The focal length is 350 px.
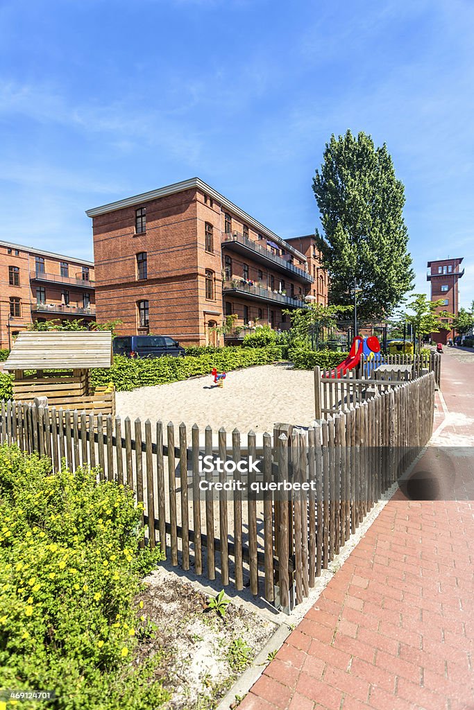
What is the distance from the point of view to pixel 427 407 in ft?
23.3

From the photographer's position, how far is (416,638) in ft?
8.25

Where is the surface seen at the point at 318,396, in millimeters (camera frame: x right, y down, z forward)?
(1802, 924, 7617)

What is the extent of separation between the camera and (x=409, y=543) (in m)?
3.72

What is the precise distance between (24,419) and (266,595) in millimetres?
3994

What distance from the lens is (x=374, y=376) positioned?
8414 mm

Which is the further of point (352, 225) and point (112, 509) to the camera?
point (352, 225)

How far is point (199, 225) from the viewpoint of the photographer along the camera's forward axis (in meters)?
27.1

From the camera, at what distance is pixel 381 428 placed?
463 centimetres

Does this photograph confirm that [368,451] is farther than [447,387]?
No

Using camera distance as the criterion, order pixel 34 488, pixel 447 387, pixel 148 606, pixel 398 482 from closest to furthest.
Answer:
pixel 148 606
pixel 34 488
pixel 398 482
pixel 447 387

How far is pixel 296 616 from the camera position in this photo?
2.73m

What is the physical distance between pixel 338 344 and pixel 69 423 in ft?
78.7

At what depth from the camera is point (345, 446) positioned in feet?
11.7

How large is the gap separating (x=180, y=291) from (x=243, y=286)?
661cm

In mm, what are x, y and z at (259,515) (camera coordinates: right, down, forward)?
(275, 1987, 4281)

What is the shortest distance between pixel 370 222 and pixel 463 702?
3362cm

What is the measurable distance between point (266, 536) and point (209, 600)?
2.37 feet

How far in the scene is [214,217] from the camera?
2895 centimetres

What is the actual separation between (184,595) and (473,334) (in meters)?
82.3

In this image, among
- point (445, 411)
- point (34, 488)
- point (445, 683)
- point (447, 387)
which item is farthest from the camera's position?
point (447, 387)

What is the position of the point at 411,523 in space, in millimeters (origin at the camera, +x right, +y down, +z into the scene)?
(2076, 2005, 4125)

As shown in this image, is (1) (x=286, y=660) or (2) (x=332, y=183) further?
(2) (x=332, y=183)
